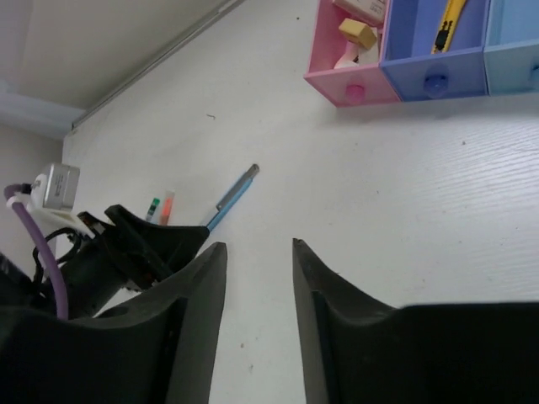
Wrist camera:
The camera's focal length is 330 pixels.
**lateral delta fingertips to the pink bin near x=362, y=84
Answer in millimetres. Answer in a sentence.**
Relative to the jaws, the side-to-side position of the pink bin near x=362, y=84 is 92 mm to the right.

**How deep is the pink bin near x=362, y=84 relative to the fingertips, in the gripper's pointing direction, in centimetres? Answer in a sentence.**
Only counting the approach direction, the pink bin near x=362, y=84 is forward of the fingertip plane by 20.6 cm.

